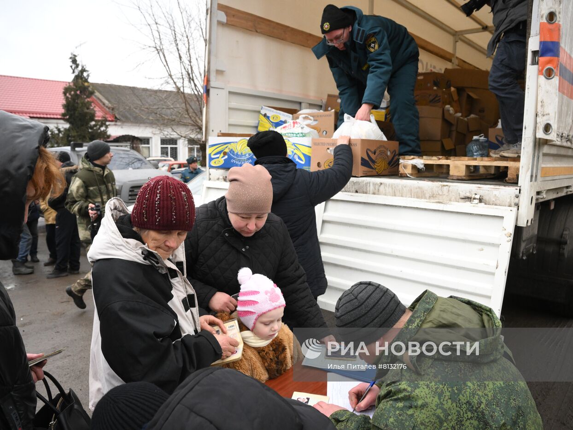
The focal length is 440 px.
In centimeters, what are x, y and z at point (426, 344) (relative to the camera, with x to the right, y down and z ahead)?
(42, 39, 132)

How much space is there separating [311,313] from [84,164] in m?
4.39

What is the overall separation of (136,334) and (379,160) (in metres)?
2.71

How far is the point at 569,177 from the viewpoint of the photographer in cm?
354

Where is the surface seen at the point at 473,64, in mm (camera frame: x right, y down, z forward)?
(4093, -3282, 9534)

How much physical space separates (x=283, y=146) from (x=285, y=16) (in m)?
2.72

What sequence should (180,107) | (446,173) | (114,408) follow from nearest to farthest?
(114,408), (446,173), (180,107)

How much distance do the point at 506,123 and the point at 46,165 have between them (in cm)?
361

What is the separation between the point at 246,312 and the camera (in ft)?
6.05

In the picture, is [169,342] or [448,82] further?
[448,82]

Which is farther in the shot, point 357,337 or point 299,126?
point 299,126

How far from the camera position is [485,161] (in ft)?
10.5

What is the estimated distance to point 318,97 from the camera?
5.49 meters

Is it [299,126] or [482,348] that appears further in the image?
[299,126]

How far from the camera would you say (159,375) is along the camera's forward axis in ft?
4.81

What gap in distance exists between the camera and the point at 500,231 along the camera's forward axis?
105 inches

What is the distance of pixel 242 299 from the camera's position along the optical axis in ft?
6.15

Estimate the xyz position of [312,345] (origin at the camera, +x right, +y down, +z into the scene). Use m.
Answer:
(0.13, 0.68, 2.27)

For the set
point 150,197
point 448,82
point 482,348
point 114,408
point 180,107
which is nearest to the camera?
point 114,408

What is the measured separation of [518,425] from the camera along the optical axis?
127cm

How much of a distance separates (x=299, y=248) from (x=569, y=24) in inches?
90.9

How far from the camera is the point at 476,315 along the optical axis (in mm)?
1477

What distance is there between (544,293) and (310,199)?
2701 mm
